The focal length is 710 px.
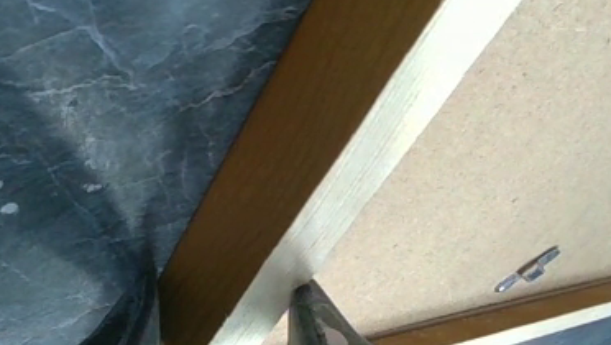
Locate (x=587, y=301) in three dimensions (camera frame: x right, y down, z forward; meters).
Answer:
(0.106, 0.050, 0.280)

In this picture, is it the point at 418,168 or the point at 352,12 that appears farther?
the point at 418,168

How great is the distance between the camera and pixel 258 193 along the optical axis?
0.393 feet

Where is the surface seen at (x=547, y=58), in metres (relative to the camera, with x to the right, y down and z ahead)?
(0.047, -0.022, 0.145)

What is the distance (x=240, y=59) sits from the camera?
0.110 meters

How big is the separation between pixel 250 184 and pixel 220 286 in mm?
21

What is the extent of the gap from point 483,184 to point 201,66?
91 millimetres

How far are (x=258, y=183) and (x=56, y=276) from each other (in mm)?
43

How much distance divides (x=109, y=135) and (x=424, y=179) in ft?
0.249

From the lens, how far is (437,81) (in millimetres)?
105

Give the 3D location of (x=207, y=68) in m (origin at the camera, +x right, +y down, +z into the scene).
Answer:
(-0.015, -0.016, 0.107)

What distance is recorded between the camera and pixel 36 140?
100 millimetres

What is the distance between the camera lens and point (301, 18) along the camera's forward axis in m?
0.109

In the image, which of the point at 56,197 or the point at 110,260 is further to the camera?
the point at 110,260

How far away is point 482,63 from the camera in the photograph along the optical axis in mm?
135

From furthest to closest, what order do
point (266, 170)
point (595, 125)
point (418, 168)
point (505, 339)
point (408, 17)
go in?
point (505, 339) → point (595, 125) → point (418, 168) → point (266, 170) → point (408, 17)

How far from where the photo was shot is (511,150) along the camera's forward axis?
0.546 ft

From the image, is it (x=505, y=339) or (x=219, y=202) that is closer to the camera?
(x=219, y=202)

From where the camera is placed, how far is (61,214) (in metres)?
0.115

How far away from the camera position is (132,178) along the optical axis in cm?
11.7

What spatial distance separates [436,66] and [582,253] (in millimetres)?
172

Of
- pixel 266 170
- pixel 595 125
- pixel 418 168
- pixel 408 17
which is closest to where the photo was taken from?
pixel 408 17
